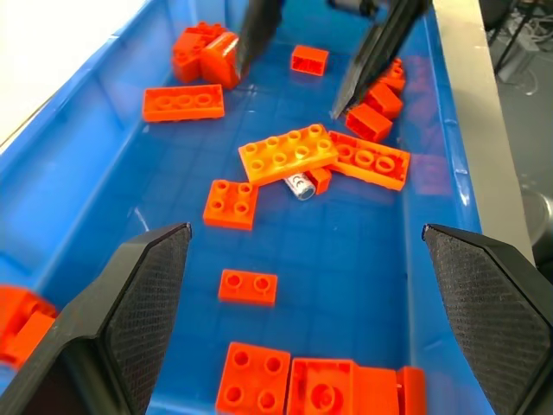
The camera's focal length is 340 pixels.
How much more depth does point <508, 173> have than point <222, 308>? I need it in inches.
About 2.2 inches.
What distance separates point <398, 113> from the battery near <299, 186>? I need it in inches.
About 4.3 inches.
What's the distance between point <429, 240> and point <138, 128>? I need it in inches.
About 8.9 inches.
Out of the battery near <299, 186> and point <398, 113>, which one is the farther away?
Point <398, 113>.
When you look at this photo, can you tell me which of the two, point <429, 240> or point <45, 122>, is positioned farther away from the camera that took it?
Point <45, 122>.
